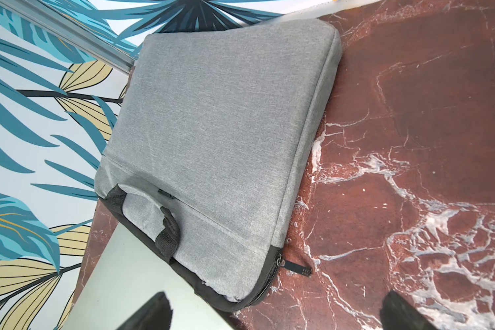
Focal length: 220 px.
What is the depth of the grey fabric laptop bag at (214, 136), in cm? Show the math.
Actual size ≈ 30.7 cm
Opposite edges: (193, 287), (230, 30)
Apparent size = √((230 - 193)² + (287 - 30)²) = 260 px
Depth = focal length · actual size / apparent size = 220 · 30.7 / 260 = 26.0 cm
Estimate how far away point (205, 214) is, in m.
0.27
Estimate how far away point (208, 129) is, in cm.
29.2
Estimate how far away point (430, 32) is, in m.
0.21
